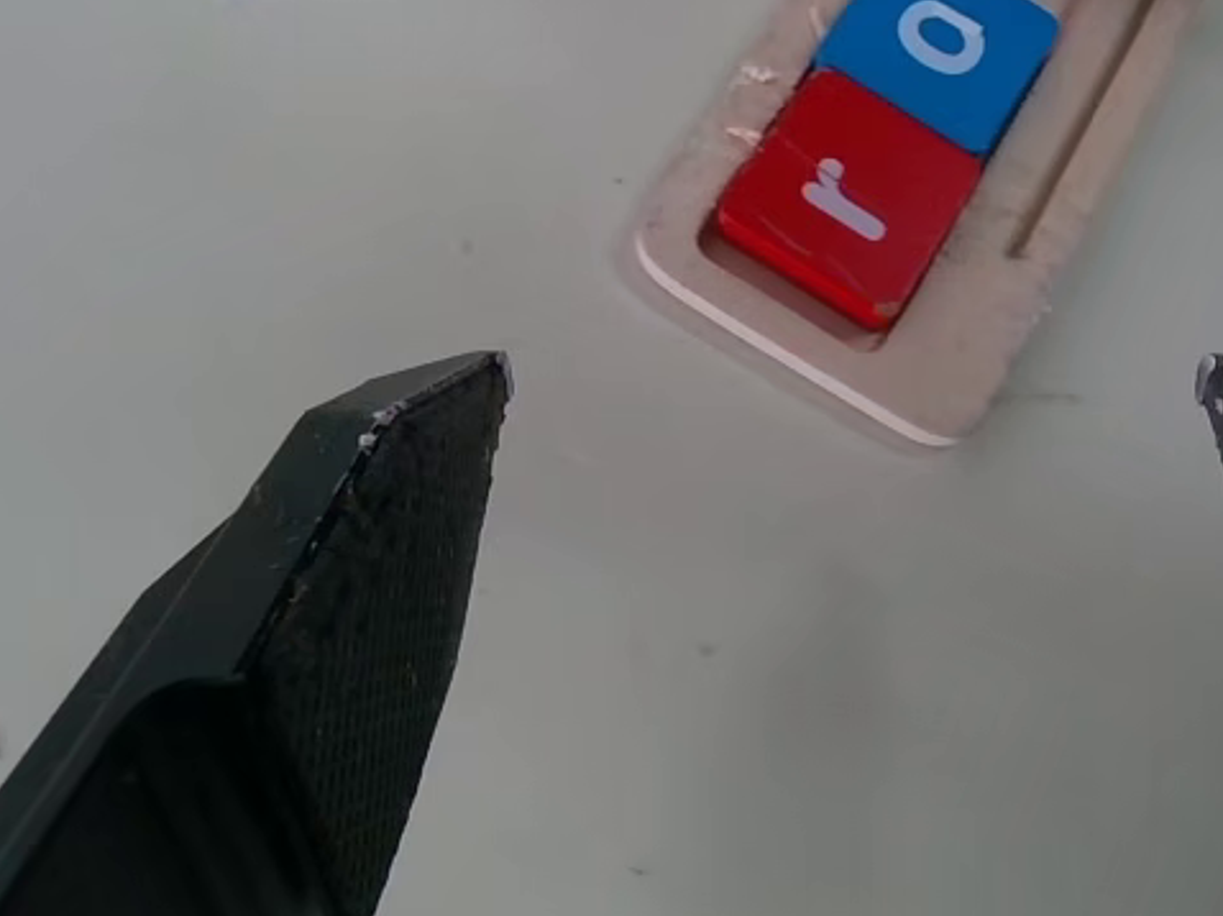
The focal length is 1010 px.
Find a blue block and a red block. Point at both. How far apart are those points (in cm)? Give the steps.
Blue block: pixel (945, 42), depth ~ 16.1 cm
Red block: pixel (848, 198), depth ~ 15.1 cm
Gap across the image ~ 3.1 cm
Depth gap = 16.1 - 15.1 = 1.0 cm
Total distance = sqrt(gap across the image**2 + depth gap**2) = sqrt(3.1**2 + 1.0**2) = 3.3 cm
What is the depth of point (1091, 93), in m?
0.17
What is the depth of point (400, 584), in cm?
7.4
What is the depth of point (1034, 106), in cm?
16.4
